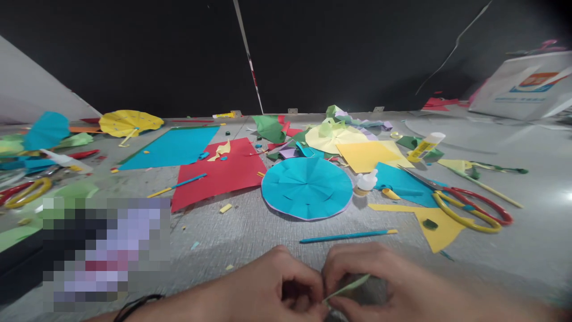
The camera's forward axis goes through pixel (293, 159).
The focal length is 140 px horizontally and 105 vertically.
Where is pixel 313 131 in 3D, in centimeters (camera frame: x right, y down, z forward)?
(7.3, -13.4, 52.7)

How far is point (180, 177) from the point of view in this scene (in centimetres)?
36.8

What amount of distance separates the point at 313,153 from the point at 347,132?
187mm

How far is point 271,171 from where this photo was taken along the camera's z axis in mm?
346

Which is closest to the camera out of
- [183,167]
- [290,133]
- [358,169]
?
[358,169]

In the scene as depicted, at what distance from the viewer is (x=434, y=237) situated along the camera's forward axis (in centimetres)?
23.6

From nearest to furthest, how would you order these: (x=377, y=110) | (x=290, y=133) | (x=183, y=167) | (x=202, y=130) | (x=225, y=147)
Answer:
1. (x=183, y=167)
2. (x=225, y=147)
3. (x=290, y=133)
4. (x=202, y=130)
5. (x=377, y=110)

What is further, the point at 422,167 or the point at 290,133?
the point at 290,133

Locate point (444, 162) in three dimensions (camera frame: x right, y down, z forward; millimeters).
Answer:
(410, 12, 392)

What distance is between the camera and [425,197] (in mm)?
300

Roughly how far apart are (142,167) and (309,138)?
51.7 cm

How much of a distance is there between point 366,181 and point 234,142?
0.442 m

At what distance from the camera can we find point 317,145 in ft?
1.495

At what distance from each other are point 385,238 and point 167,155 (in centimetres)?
62.0

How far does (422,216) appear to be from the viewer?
266 mm

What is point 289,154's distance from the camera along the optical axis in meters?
0.415

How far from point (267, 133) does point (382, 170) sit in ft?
1.323

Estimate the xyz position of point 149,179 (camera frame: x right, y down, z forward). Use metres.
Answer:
(-0.368, 0.071, 0.372)

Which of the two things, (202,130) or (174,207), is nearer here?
(174,207)

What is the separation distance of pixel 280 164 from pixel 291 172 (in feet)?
0.136

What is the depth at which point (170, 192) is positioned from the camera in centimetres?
33.1

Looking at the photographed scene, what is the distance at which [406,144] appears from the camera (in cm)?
46.9
